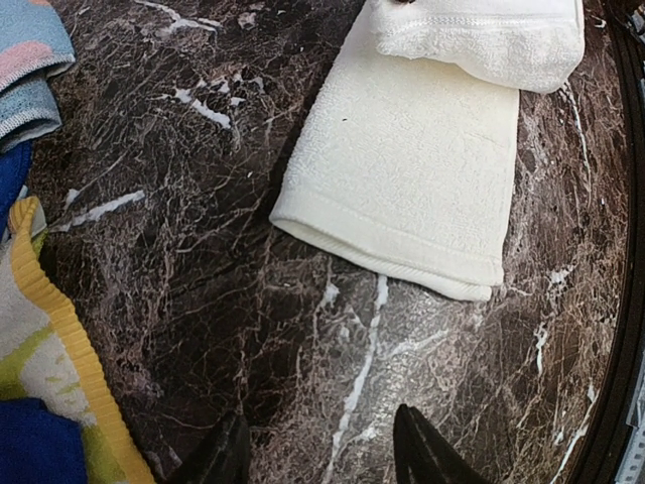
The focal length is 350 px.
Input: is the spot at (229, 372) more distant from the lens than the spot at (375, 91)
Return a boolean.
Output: false
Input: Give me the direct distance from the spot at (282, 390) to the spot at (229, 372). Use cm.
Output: 2.5
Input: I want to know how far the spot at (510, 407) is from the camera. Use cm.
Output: 16.2
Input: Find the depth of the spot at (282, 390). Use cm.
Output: 14.6
